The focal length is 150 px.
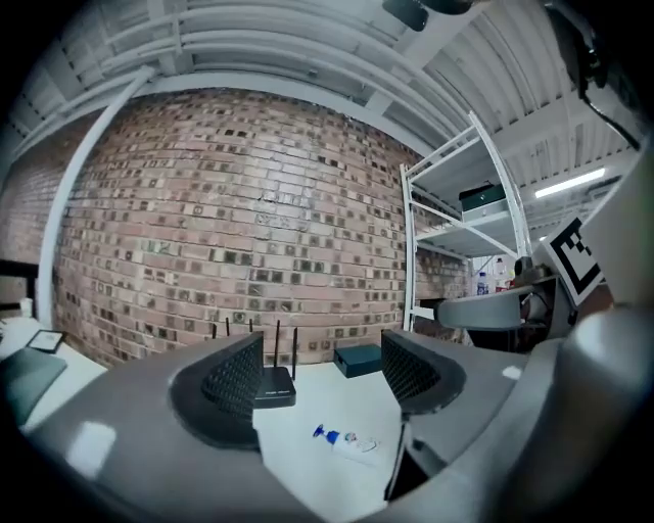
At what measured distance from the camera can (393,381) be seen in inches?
2.64

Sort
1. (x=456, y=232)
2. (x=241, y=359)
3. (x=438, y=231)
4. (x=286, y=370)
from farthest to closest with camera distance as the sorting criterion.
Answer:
(x=438, y=231), (x=456, y=232), (x=286, y=370), (x=241, y=359)

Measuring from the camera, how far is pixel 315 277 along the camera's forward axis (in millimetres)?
682

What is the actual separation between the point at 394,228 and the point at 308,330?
2.490 ft

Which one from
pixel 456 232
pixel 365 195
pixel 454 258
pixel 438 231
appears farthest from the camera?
pixel 454 258

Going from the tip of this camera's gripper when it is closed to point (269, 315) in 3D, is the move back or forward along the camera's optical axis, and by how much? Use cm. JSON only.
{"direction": "forward", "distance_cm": 48.1}

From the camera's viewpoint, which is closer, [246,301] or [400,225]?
[246,301]

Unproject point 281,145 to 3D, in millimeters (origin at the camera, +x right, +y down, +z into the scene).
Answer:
(-238, -603, 699)

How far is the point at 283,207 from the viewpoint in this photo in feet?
2.192

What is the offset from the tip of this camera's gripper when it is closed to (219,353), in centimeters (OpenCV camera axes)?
(-5.3, -1.3, -5.9)

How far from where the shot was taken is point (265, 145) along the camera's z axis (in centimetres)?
66.8

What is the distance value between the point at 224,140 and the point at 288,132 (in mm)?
355

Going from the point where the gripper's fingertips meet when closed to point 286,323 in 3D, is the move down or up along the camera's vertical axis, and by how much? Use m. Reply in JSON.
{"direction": "down", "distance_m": 0.221}

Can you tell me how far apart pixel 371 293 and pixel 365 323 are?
0.157 metres

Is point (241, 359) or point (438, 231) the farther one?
point (438, 231)

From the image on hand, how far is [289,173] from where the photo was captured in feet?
2.294

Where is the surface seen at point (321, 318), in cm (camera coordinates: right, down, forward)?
(-2.2, 27.0, 66.7)

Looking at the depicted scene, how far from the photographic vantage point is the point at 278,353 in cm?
57.9

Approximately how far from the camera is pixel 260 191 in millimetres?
638

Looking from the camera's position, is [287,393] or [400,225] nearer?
[287,393]

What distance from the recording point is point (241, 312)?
1.815 ft

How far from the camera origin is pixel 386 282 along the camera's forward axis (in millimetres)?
823

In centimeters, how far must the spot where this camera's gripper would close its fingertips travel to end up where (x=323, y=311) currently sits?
59.5

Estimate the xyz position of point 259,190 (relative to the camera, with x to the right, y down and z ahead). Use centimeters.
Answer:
(-30.5, -30.9, 63.7)

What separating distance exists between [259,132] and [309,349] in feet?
3.725

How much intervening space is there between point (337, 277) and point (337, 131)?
3.093 feet

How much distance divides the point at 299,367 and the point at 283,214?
2.234 feet
